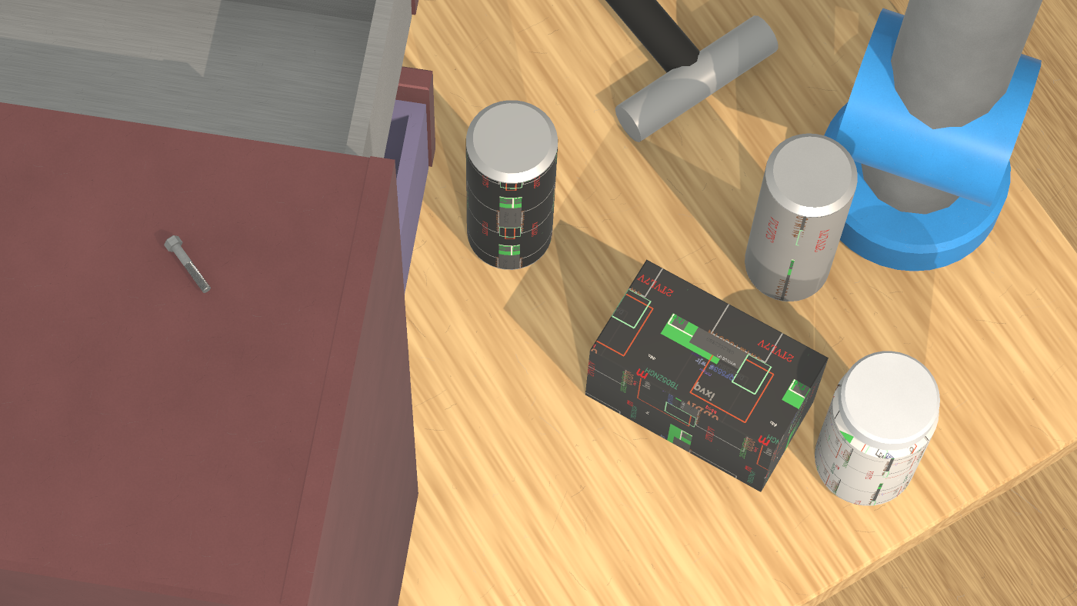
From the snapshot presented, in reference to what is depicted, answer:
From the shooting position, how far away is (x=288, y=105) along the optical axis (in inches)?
49.21

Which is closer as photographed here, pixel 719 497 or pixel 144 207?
pixel 144 207

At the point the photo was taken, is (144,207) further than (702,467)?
No

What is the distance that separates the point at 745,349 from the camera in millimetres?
1501

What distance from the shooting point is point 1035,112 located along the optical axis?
2.383 meters

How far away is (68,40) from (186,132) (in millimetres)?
167

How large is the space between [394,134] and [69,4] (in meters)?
0.232

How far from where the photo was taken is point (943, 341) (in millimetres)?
1587

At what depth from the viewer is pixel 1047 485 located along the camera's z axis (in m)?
2.244

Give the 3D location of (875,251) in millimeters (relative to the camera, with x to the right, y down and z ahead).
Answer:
(207, -31, 1588)

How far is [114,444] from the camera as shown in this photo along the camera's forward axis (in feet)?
3.501

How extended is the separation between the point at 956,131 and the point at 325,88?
1.347 ft

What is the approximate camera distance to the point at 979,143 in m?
1.480

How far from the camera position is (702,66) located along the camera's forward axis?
162.7 centimetres

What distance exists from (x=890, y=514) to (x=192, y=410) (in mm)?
594

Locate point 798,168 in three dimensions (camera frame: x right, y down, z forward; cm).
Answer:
(14.9, -7.7, 148.2)

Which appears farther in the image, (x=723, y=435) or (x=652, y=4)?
(x=652, y=4)

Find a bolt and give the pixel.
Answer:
(186, 261)
